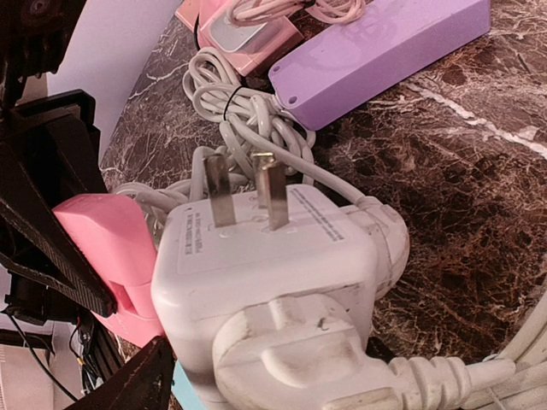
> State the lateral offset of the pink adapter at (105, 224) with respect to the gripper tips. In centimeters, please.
5 cm left or so.
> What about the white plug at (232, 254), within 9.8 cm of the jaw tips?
Yes.
